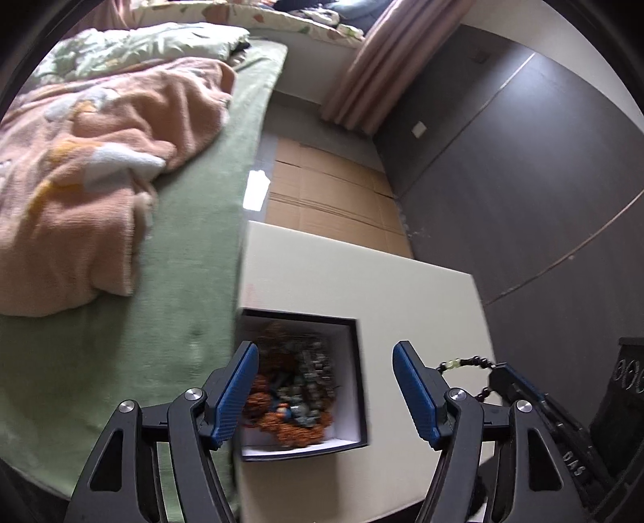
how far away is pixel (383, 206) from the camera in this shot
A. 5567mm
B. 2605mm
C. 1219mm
C.
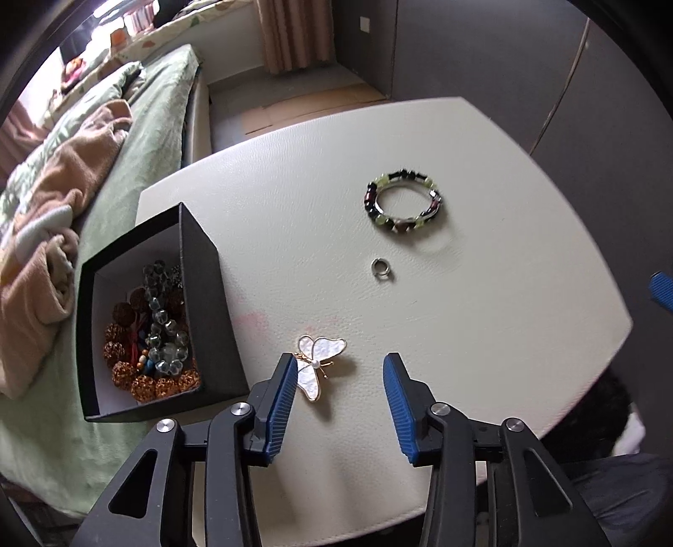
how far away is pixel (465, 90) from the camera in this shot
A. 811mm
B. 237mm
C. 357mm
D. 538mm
D.
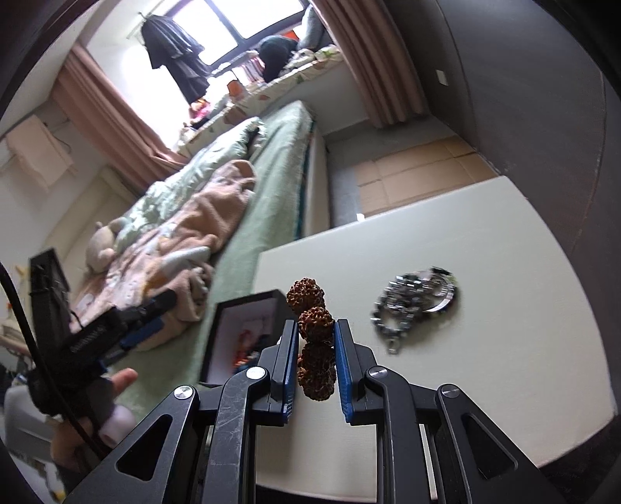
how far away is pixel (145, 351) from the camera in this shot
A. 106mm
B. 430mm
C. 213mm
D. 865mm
B.
